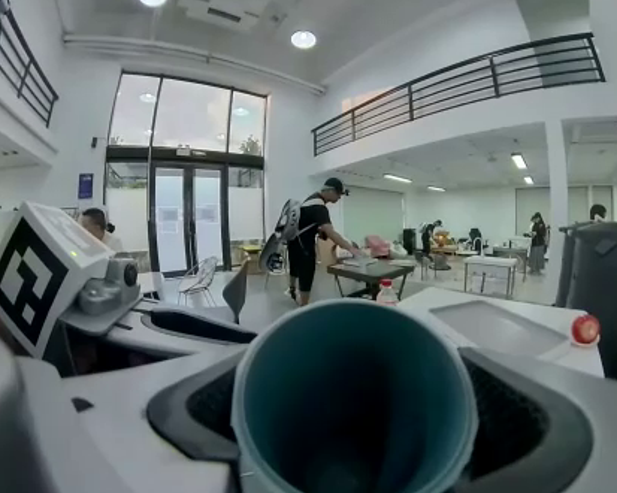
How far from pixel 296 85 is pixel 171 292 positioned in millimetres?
5669

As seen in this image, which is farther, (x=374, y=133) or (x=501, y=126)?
(x=374, y=133)

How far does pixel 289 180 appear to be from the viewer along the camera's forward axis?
574.9 centimetres

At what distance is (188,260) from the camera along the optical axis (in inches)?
194.56

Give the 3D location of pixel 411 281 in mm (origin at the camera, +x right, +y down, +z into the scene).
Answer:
(2066, 728, 4226)

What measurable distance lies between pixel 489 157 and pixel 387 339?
519.5 cm

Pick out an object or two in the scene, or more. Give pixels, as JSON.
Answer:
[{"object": "cup", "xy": [353, 416]}]

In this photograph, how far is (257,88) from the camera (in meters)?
5.136

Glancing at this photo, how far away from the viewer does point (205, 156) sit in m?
4.870

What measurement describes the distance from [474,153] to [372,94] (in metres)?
2.441

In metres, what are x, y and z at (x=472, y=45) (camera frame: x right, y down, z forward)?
(2.405, -3.239, 2.226)

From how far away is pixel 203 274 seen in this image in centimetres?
238.9

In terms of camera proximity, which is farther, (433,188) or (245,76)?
(433,188)

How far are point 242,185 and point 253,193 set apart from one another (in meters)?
0.313

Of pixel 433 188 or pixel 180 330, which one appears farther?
pixel 433 188

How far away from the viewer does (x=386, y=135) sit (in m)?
3.821

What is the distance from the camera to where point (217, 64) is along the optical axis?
14.520ft

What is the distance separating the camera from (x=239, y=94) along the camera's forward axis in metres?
5.088
